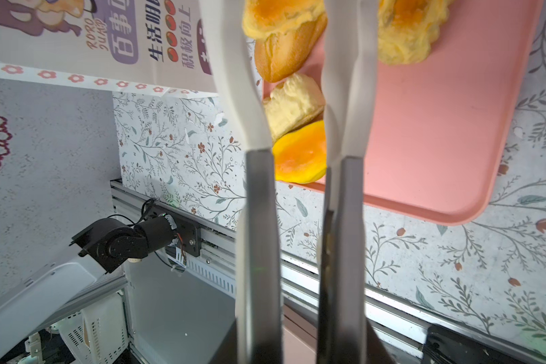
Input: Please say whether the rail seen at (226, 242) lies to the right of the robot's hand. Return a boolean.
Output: false
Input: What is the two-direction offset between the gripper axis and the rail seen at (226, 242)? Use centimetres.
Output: 13.9 cm left / 21.3 cm down.
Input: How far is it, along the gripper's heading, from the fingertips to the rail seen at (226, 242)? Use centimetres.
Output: 26.4 cm forward.
